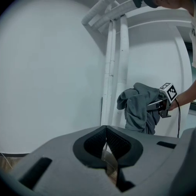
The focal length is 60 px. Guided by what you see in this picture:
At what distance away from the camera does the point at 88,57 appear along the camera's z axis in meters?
0.705

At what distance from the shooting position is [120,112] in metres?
0.483

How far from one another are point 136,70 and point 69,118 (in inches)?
40.33

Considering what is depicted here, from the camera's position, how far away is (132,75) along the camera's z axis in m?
0.561

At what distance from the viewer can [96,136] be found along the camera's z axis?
0.256 feet

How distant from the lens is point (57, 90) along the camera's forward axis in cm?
58.8

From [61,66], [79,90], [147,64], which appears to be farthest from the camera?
[79,90]

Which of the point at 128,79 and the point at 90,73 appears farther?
the point at 90,73

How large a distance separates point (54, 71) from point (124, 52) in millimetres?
711

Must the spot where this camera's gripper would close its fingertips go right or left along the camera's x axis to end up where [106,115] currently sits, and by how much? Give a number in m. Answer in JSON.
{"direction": "right", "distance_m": 0.068}

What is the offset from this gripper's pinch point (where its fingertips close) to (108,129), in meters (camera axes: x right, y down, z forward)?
(-0.006, 0.002, -0.015)

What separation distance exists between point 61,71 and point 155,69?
38.65 inches

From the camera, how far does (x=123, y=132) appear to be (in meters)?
0.075

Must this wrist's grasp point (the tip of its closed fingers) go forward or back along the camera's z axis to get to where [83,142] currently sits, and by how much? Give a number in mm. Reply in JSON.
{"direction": "back", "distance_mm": 50}

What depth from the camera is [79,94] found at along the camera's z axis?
0.751 m

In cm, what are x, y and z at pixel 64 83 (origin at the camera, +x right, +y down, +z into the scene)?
(-38.8, -16.1, 61.4)

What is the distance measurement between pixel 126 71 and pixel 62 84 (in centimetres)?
67.2

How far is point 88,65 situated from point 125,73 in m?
0.530

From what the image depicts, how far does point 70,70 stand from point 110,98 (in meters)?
0.547

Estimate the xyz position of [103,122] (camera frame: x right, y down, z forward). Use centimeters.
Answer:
(6.0, 30.2, 68.4)

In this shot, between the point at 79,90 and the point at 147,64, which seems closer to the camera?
the point at 147,64

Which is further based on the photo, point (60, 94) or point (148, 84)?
point (60, 94)

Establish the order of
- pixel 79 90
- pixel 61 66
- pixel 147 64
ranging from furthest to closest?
1. pixel 79 90
2. pixel 61 66
3. pixel 147 64

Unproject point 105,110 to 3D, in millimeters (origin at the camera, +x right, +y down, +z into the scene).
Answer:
(81, 134, 626)

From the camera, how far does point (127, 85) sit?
0.622 m

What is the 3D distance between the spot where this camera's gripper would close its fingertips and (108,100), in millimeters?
484

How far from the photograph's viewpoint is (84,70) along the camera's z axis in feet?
2.370
